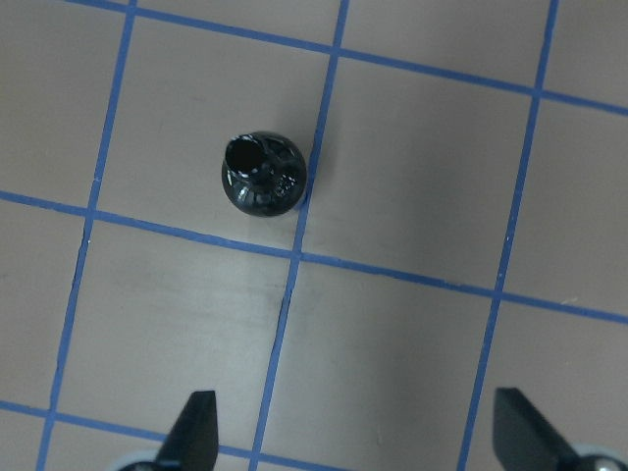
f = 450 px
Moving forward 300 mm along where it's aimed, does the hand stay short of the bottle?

nope

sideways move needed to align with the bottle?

left 47 mm

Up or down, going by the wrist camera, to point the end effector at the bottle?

up

